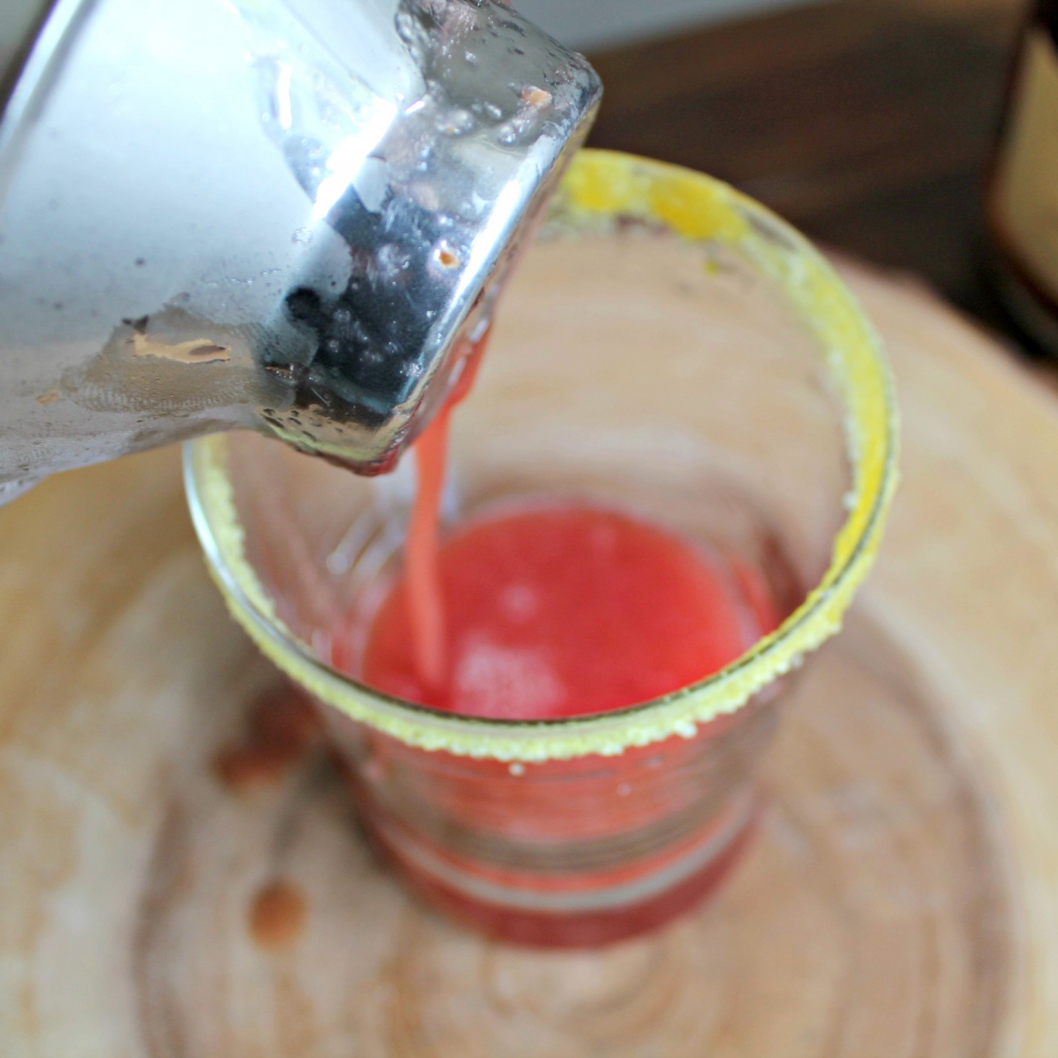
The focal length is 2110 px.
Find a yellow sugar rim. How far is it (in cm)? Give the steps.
Position in the image: (750, 671)
Endpoints: (344, 709), (852, 303)
Span in the image = sqrt((852 - 344)^2 + (709 - 303)^2) = 650 px
Actual span: about 7.4 cm
Depth = focal length * actual span / span in the image = 2110 * 7.4 / 650 = 24.0 cm
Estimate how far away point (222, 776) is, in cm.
28.8
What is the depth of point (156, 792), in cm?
28.5
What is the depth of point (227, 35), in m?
0.188
